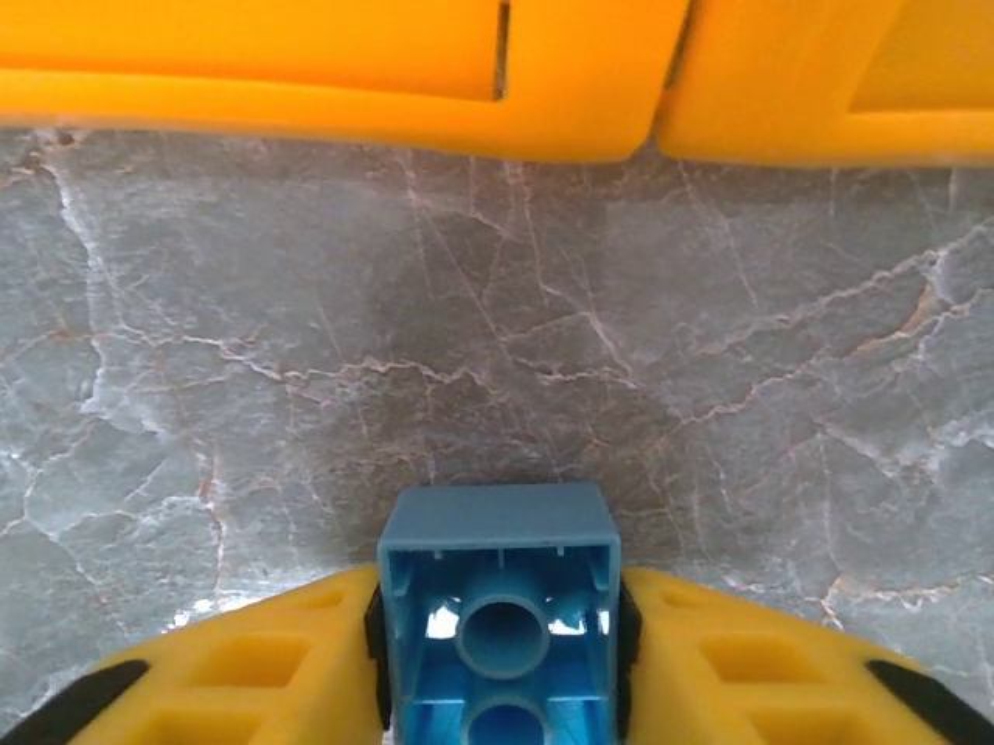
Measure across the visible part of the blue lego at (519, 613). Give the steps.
Real size ~ 3.1 cm
Opposite edges: (385, 613), (614, 613)
Size in the image = 614 - 385 = 229 px
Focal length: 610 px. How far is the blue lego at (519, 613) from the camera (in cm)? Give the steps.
Distance = focal length * real size / size in the image = 610 * 3.1 / 229 = 8.3 cm
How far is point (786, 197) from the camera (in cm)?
9.4
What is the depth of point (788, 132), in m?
0.062
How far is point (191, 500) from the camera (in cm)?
10.3
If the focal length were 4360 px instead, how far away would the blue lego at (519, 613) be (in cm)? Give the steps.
Distance = focal length * real size / size in the image = 4360 * 3.1 / 229 = 59.0 cm
